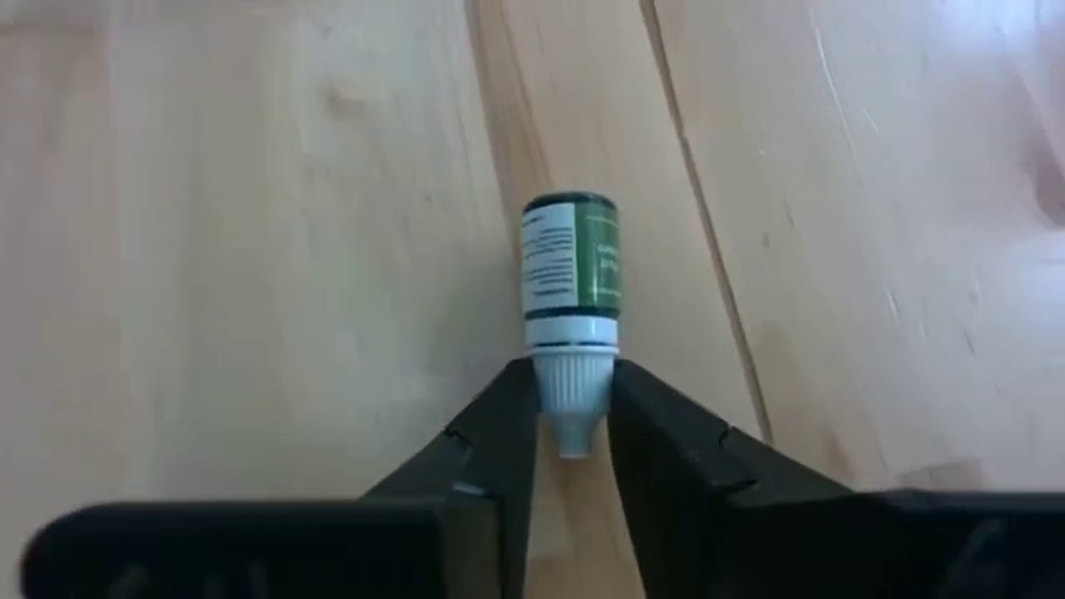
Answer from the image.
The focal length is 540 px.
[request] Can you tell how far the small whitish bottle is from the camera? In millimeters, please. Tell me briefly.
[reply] It's 99 mm away.
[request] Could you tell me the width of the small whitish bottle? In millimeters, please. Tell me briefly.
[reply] roughly 17 mm
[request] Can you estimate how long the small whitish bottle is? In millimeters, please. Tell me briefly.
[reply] Probably 49 mm.
